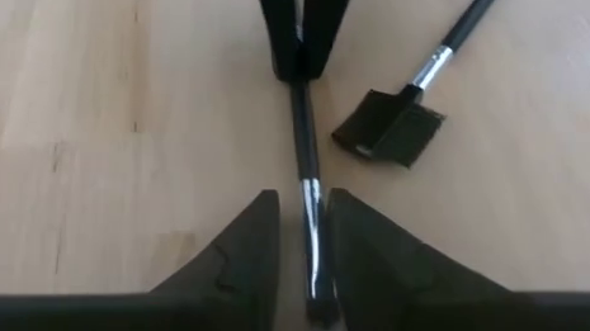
Is the thin dark-handled brush at (x=388, y=131) sitting more than 15 mm off the gripper's centerline? (Y/N) -> Y.
Which horizontal way, in image terms, does the long handle at (x=467, y=27) need to be moved to align with the gripper? -> left
vertically in the picture, does the long handle at (x=467, y=27) go down or up to reach the thin dark-handled brush at (x=388, y=131)? -> down
